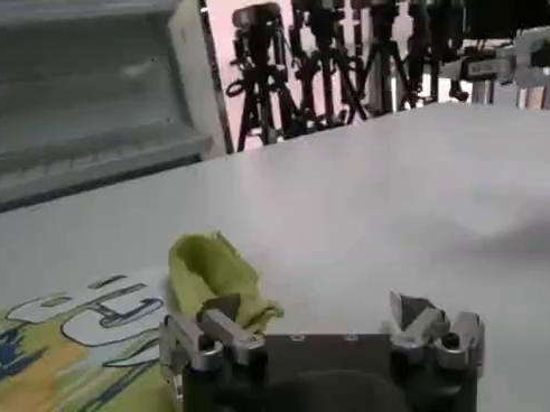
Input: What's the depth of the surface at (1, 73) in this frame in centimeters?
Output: 110.5 cm
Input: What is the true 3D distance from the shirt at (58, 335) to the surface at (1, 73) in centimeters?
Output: 115.9 cm
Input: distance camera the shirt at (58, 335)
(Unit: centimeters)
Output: 25.9 cm
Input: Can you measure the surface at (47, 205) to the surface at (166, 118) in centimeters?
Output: 86.2 cm
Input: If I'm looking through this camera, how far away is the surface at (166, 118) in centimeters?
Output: 132.9 cm
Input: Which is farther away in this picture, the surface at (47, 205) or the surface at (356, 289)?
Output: the surface at (47, 205)
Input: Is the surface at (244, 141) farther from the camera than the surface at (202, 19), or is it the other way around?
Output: the surface at (244, 141)
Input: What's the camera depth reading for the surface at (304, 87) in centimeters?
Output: 127.0 cm
